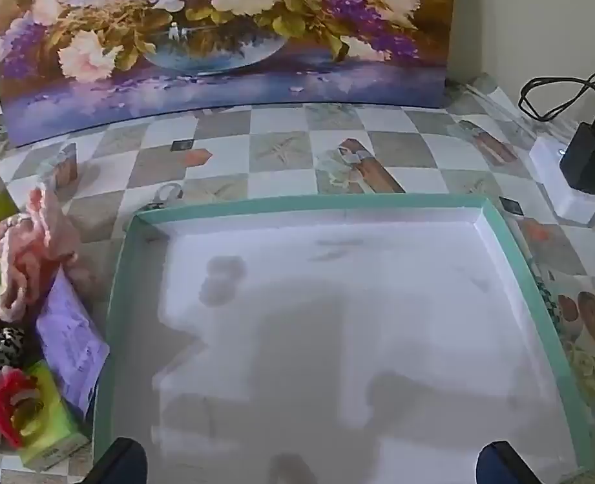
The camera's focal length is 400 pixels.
camera range to pixel (232, 211) (meters): 0.308
3D dist pixel (35, 358) to pixel (565, 68) (meters): 0.768
pixel (565, 68) depth (meters): 0.495
lens-to-pixel (393, 279) distance (meters): 0.287
viewer distance to pixel (74, 26) (meters): 0.385
range pixel (125, 300) to pixel (232, 211) (meters): 0.106
pixel (430, 85) / pixel (74, 26) distance (meters): 0.449
pixel (125, 300) camera distance (meters): 0.260
